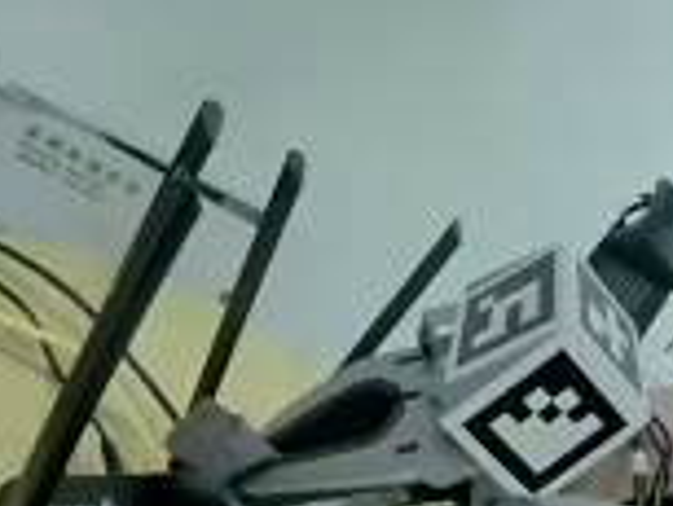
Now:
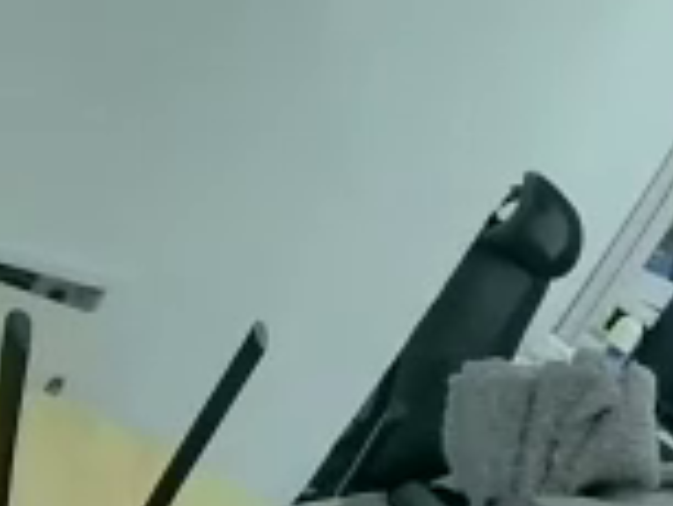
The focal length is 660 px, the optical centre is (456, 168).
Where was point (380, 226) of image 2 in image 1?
[526, 202]
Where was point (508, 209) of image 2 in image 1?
[635, 215]
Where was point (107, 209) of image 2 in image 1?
[298, 144]
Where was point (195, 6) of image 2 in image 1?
out of view
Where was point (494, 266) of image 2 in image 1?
[616, 269]
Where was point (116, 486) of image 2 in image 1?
[278, 388]
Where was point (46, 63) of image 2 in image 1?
[268, 5]
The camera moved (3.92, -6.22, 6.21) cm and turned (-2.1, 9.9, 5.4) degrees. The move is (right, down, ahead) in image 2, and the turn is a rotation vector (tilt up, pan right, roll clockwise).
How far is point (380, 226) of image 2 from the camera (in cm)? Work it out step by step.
In image 1: (526, 202)
Lens distortion: small
Corrected for the turn = (526, 202) rotated by (2.1, -9.9, -5.4) degrees = (414, 176)
Parallax in y = 176 - 226 = -50 px
Pixels from centre = 176 - 168 = 8 px
Depth = (focal length * move down - pixels from centre * move ahead) / parallax = (660 * (-6.22) - 8 * 6.21) / (-50) = (-4105.2 - 49.68) / (-50) = -4154.88 / (-50) = 83.1 cm
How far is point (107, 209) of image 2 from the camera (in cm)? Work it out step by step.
In image 1: (298, 144)
Lens distortion: too large to triangulate
Depth by eye ≈ 54.0 cm
